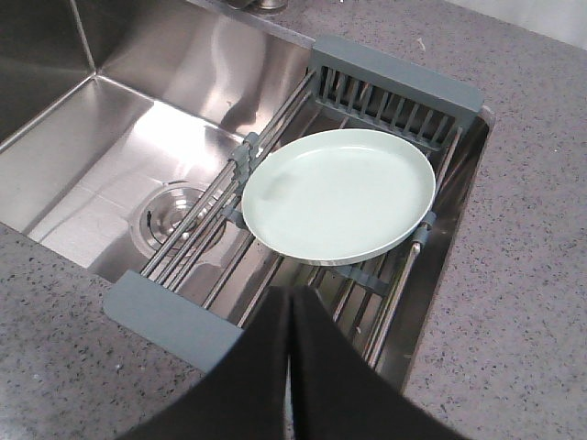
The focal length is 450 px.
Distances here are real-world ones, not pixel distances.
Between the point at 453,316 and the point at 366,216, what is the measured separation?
0.124 meters

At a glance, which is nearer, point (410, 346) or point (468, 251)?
point (410, 346)

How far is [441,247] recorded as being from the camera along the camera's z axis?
0.397 meters

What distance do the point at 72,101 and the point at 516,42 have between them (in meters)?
0.633

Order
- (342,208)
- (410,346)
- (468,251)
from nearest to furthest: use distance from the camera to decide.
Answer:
(410,346) → (468,251) → (342,208)

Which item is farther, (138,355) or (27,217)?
(27,217)

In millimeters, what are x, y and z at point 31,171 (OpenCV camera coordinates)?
(-361, -46, 636)

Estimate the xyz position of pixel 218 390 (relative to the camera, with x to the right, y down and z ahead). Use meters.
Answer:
(-0.011, 0.029, 0.070)

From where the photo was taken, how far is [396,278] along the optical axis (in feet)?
1.217

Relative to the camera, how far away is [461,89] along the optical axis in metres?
0.489

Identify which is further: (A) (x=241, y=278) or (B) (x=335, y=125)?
(B) (x=335, y=125)

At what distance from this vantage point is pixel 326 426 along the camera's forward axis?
0.198 ft

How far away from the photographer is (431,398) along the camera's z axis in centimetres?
30.1

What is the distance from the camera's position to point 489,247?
37.5cm

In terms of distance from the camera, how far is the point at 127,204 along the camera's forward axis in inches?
24.41

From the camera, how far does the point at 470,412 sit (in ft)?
0.966

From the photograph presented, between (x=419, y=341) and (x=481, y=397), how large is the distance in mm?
50

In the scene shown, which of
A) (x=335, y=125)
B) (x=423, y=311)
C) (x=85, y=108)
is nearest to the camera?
(x=423, y=311)

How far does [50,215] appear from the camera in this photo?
602 mm

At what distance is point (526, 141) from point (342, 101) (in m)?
0.208

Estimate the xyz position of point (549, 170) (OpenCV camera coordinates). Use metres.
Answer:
(0.245, -0.033, 0.434)

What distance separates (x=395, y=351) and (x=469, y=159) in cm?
22.6

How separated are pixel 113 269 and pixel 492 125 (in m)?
0.466
